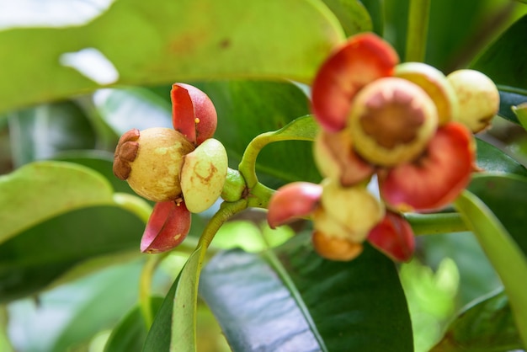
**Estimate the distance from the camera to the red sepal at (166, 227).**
0.251 meters

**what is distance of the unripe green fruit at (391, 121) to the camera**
0.199 meters

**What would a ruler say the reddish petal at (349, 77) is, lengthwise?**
0.022 meters

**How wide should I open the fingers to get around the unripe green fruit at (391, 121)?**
0.019 meters

